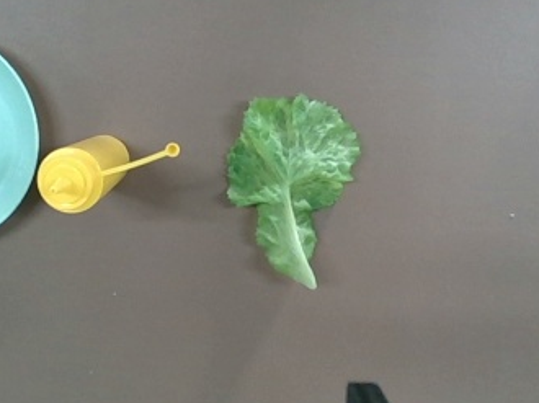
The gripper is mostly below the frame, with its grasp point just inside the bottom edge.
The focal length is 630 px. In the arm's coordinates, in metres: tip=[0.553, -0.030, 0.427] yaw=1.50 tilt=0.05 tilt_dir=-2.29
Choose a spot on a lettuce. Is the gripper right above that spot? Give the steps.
Lettuce: pixel (293, 155)
Spot straight below the gripper: (210, 191)
Offset right in the picture ≈ 0.075 m
Offset up in the picture ≈ 0.033 m
Picture right, in the arm's axes = (cos(yaw), sin(yaw)) = (cos(1.50), sin(1.50)) = (0.071, 0.997)
Picture up, in the arm's axes = (-sin(yaw), cos(yaw)) = (-0.997, 0.071)
Move = offset right × picture right + offset up × picture up = 0.075 × (0.071, 0.997) + 0.033 × (-0.997, 0.071) = (-0.028, 0.077) m
Goal = tip + move = (0.553, -0.030) + (-0.028, 0.077) = (0.525, 0.047) m
Length of the move = √((-0.028)² + 0.077²) = 0.082 m
Lined up (within 0.02 m)? 0.082 ≥ 0.02, so no
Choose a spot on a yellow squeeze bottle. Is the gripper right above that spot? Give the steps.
Yellow squeeze bottle: pixel (82, 172)
Spot straight below the gripper: (210, 191)
Offset right in the picture ≈ -0.086 m
Offset up in the picture ≈ 0.033 m
Picture right, in the arm's axes = (cos(yaw), sin(yaw)) = (cos(1.50), sin(1.50)) = (0.071, 0.997)
Picture up, in the arm's axes = (-sin(yaw), cos(yaw)) = (-0.997, 0.071)
Move = offset right × picture right + offset up × picture up = -0.086 × (0.071, 0.997) + 0.033 × (-0.997, 0.071) = (-0.039, -0.083) m
Goal = tip + move = (0.553, -0.030) + (-0.039, -0.083) = (0.514, -0.113) m
Length of the move = √((-0.039)² + (-0.083)²) = 0.092 m
Lined up (within 0.02 m)? 0.092 ≥ 0.02, so no
